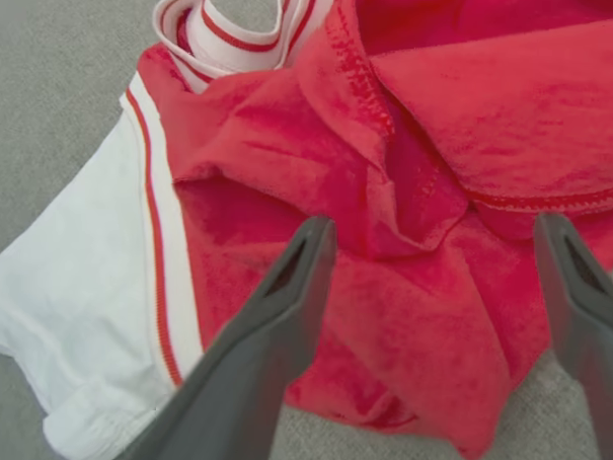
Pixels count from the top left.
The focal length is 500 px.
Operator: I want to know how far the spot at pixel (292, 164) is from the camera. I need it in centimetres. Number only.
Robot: 13.3
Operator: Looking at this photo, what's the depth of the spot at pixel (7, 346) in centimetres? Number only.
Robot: 23.4
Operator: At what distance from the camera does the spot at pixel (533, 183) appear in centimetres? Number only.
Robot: 12.1
